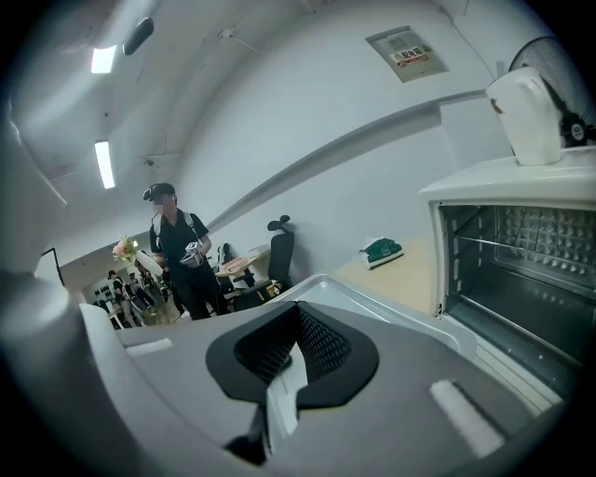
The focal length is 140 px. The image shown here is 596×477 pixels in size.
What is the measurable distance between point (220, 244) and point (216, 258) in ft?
1.655

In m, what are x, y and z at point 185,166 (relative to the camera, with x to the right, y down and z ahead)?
(-2.133, -1.273, 2.095)

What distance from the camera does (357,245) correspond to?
4.117 ft

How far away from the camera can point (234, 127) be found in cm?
130.3

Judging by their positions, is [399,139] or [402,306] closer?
[402,306]

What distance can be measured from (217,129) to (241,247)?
1.711m

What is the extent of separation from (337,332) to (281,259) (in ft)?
4.390

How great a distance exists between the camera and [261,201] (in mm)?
1626

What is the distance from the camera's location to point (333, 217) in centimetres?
127.4

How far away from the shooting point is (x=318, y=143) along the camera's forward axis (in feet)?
3.240

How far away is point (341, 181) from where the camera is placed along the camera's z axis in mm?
1137

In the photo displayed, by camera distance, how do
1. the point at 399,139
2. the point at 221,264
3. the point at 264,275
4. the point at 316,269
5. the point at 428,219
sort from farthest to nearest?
the point at 221,264, the point at 264,275, the point at 316,269, the point at 399,139, the point at 428,219

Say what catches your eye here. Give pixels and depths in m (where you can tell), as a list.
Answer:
- oven (507, 200)
- tray (372, 303): 0.337 m
- wire rack (521, 245)

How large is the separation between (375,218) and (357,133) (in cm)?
69.4

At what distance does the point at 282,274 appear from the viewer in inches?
51.38

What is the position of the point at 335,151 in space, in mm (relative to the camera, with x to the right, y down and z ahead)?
(310, -692, 1070)

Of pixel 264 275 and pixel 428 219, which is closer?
pixel 428 219

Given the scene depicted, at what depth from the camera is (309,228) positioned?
4.705 ft
